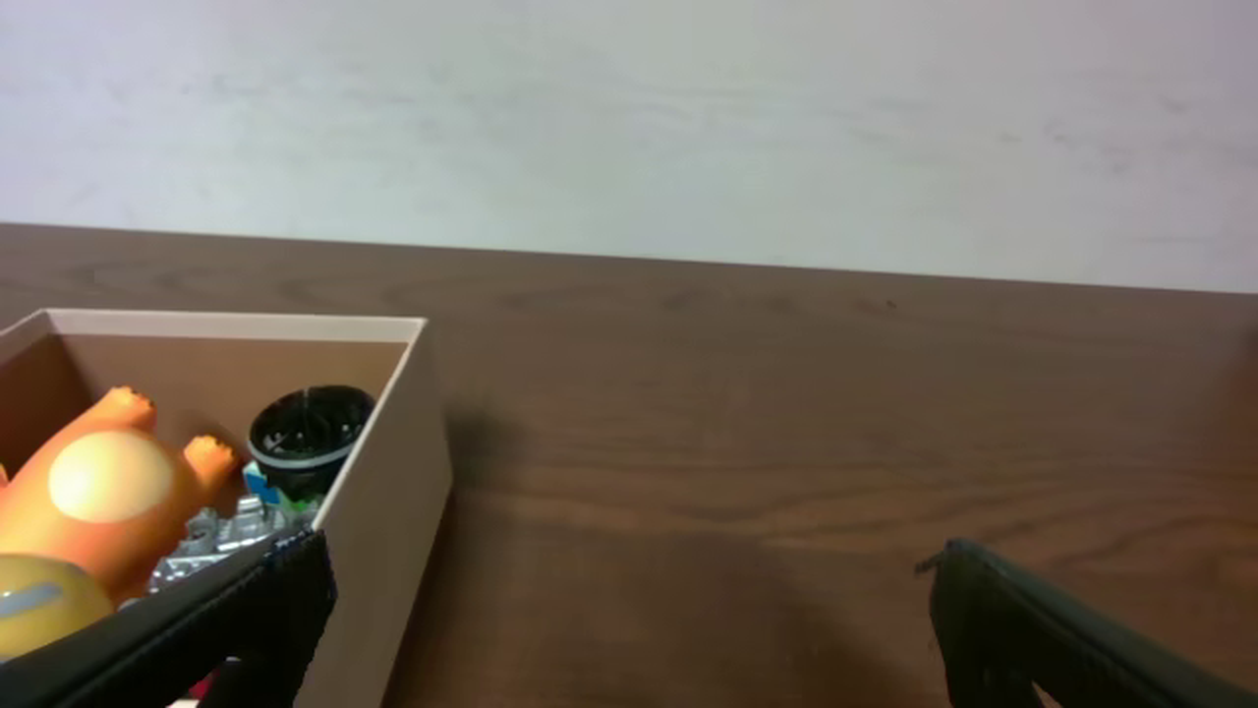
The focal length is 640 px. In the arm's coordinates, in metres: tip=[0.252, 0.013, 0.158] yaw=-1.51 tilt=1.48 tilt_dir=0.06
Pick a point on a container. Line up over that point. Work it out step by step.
Container: at (384, 490)
Going straight down, the gripper lands: below the image
Gap right in the image ≈ -0.095 m
Gap up in the image ≈ 0.120 m
Image right, in the arm's axes = (cos(yaw), sin(yaw)) = (cos(-1.51), sin(-1.51)) = (0.061, -0.998)
Image up, in the arm's axes = (-sin(yaw), cos(yaw)) = (0.998, 0.061)
Move = gap right · image right + gap up · image up = -0.095 · (0.061, -0.998) + 0.120 · (0.998, 0.061) = (0.114, 0.102) m
Target = tip + move = (0.252, 0.013) + (0.114, 0.102) = (0.366, 0.115) m
Length of the move = √(0.114² + 0.102²) = 0.153 m
Lined up already (within 0.02 m)? 0.153 ≥ 0.02, so no
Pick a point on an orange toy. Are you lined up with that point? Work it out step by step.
Orange toy: at (99, 490)
Going straight down, the gripper lands: below the image
Gap right in the image ≈ -0.203 m
Gap up in the image ≈ 0.117 m
Image right, in the arm's axes = (cos(yaw), sin(yaw)) = (cos(-1.51), sin(-1.51)) = (0.061, -0.998)
Image up, in the arm's axes = (-sin(yaw), cos(yaw)) = (0.998, 0.061)
Move = gap right · image right + gap up · image up = -0.203 · (0.061, -0.998) + 0.117 · (0.998, 0.061) = (0.104, 0.210) m
Target = tip + move = (0.252, 0.013) + (0.104, 0.210) = (0.356, 0.223) m
Length of the move = √(0.104² + 0.210²) = 0.234 m
Lined up (within 0.02 m)? 0.234 ≥ 0.02, so no
